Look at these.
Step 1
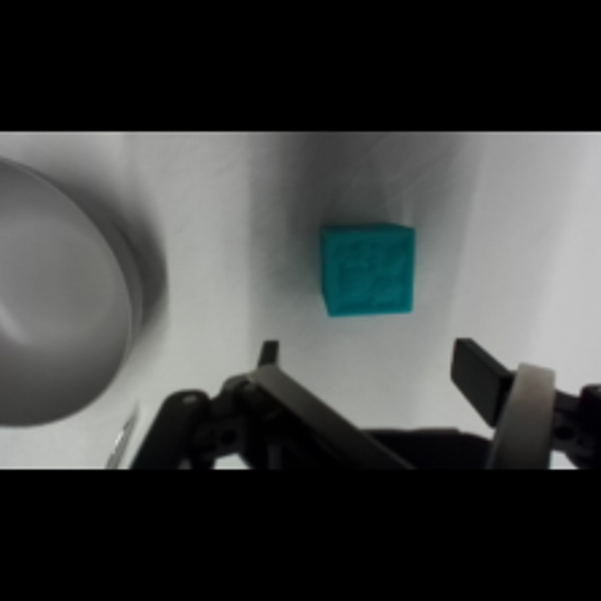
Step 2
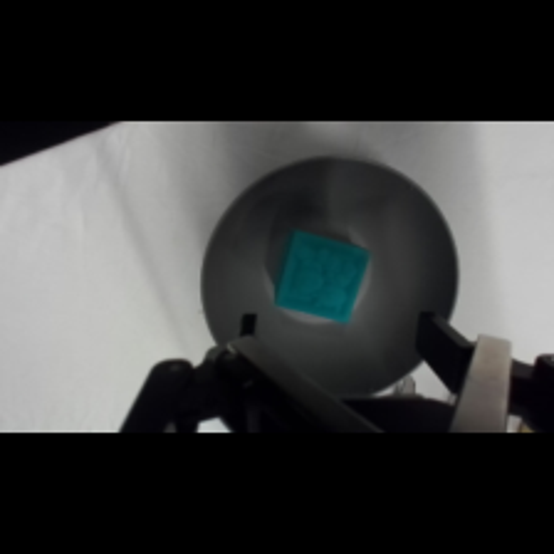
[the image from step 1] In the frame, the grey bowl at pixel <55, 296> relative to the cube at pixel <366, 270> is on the left.
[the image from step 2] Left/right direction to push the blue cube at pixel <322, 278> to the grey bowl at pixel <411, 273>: right.
